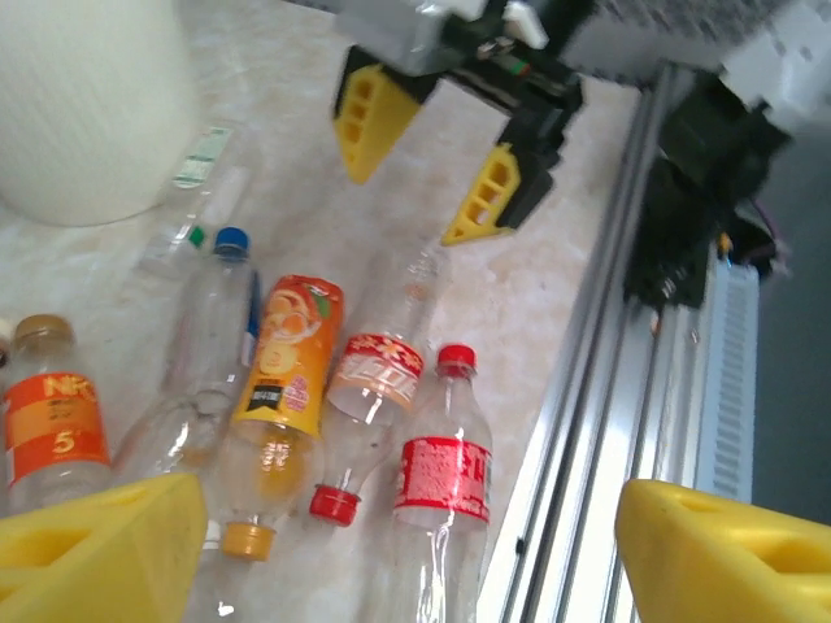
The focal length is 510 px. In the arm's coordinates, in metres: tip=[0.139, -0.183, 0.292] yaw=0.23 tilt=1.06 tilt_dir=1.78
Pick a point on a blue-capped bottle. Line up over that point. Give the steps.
Blue-capped bottle: pixel (177, 435)
Going straight down, the gripper lands at: (391, 619)
Gap right in the picture ≈ -0.150 m
Gap up in the picture ≈ 0.104 m
Picture right, in the arm's axes = (cos(yaw), sin(yaw)) = (cos(0.23), sin(0.23)) = (0.974, 0.228)
Picture up, in the arm's axes = (-sin(yaw), cos(yaw)) = (-0.228, 0.974)
Move = gap right × picture right + gap up × picture up = -0.150 × (0.974, 0.228) + 0.104 × (-0.228, 0.974) = (-0.170, 0.067) m
Goal = tip + move = (0.139, -0.183) + (-0.170, 0.067) = (-0.031, -0.116) m
Length of the move = √((-0.170)² + 0.067²) = 0.183 m
Lined up already (within 0.02 m)? 0.183 ≥ 0.02, so no
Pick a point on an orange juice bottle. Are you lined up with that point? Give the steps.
Orange juice bottle: pixel (269, 447)
Going straight down, the gripper lands at: (391, 619)
Gap right in the picture ≈ -0.083 m
Gap up in the picture ≈ 0.093 m
Picture right, in the arm's axes = (cos(yaw), sin(yaw)) = (cos(0.23), sin(0.23)) = (0.974, 0.228)
Picture up, in the arm's axes = (-sin(yaw), cos(yaw)) = (-0.228, 0.974)
Move = gap right × picture right + gap up × picture up = -0.083 × (0.974, 0.228) + 0.093 × (-0.228, 0.974) = (-0.102, 0.072) m
Goal = tip + move = (0.139, -0.183) + (-0.102, 0.072) = (0.037, -0.111) m
Length of the move = √((-0.102)² + 0.072²) = 0.125 m
Lined up (within 0.02 m)? 0.125 ≥ 0.02, so no
